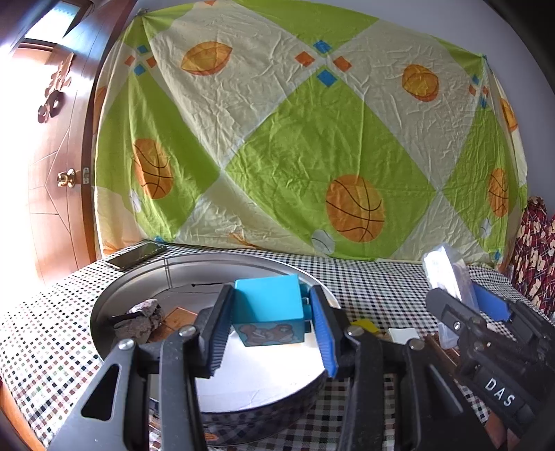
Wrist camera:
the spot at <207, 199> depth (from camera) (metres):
0.496
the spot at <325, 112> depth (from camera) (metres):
0.398
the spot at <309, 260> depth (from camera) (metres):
0.486
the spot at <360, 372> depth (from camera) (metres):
0.054
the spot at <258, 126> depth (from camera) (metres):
0.421
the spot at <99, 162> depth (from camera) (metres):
0.439
